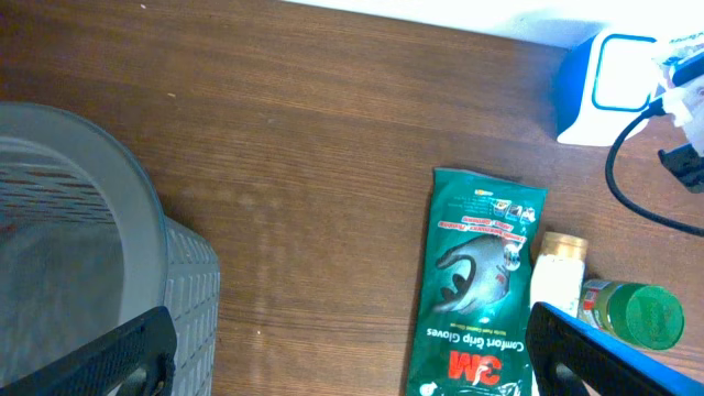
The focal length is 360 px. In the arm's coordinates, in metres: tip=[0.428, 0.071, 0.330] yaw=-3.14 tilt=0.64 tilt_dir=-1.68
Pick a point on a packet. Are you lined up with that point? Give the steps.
Packet: at (470, 361)
Spot straight below the gripper: (328, 277)
Offset right in the picture ≈ 0.162 m
Offset up in the picture ≈ -0.092 m
Picture right, in the arm's axes = (cos(yaw), sin(yaw)) = (cos(-3.14), sin(-3.14)) = (-1.000, -0.002)
Picture up, in the arm's axes = (-sin(yaw), cos(yaw)) = (0.002, -1.000)
Move = offset right × picture right + offset up × picture up = 0.162 × (-1.000, -0.002) + (-0.092) × (0.002, -1.000) = (-0.162, 0.092) m
Goal = tip + move = (0.428, 0.071) + (-0.162, 0.092) = (0.266, 0.163) m
Distance to move = √((-0.162)² + 0.092²) = 0.186 m
Lined up (within 0.02 m)? 0.186 ≥ 0.02, so no
